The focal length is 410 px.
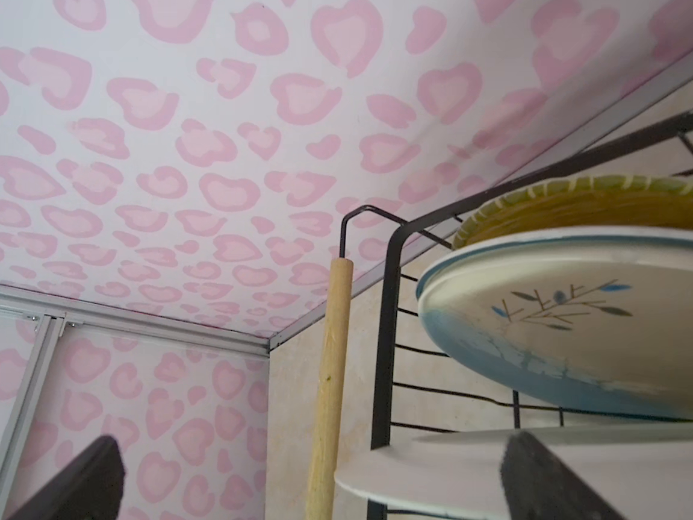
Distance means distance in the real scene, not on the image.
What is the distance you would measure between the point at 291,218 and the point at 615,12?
365 millimetres

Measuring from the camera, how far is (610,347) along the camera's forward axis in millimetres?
241

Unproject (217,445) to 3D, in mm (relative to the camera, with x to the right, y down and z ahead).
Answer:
(-244, 322, 764)

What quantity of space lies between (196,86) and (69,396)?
0.565 meters

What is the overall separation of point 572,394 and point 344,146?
0.280 meters

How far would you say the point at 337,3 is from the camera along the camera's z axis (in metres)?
0.299

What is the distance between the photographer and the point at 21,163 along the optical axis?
0.412m

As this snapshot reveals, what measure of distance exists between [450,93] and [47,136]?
0.407 m

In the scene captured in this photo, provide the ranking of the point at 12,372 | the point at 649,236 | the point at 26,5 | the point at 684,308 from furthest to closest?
the point at 12,372
the point at 26,5
the point at 684,308
the point at 649,236

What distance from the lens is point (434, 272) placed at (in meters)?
0.246

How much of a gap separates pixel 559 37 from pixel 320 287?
1.518 ft

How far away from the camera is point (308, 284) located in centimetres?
67.1

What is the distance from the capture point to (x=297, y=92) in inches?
14.28

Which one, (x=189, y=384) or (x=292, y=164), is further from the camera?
(x=189, y=384)

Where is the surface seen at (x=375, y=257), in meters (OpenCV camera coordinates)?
(0.040, -0.005, 0.606)

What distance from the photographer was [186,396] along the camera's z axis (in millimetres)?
760

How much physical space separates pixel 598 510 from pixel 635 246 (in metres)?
0.129

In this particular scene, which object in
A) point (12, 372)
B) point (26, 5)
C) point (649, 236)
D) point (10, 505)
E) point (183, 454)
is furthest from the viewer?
point (183, 454)

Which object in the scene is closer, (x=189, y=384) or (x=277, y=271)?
(x=277, y=271)

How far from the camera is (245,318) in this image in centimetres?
78.0

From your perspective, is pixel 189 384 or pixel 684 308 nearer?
pixel 684 308

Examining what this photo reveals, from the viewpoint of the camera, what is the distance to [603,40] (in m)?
0.341

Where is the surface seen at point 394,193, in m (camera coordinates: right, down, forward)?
(0.056, -0.076, 0.489)
